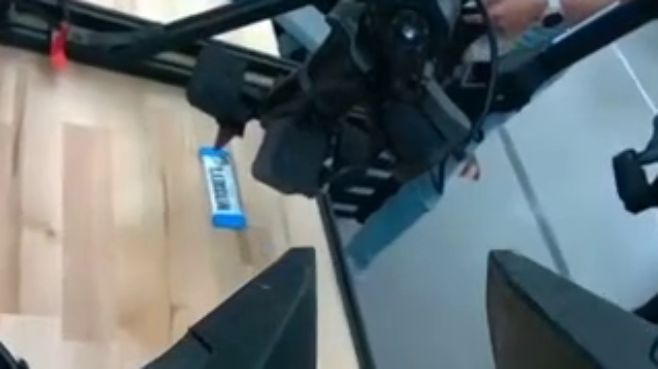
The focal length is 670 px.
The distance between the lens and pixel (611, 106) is 385.7 centimetres.
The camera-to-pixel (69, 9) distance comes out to 69.4 centimetres.
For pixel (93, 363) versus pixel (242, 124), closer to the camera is pixel (93, 363).
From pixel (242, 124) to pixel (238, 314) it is 52.6 centimetres.
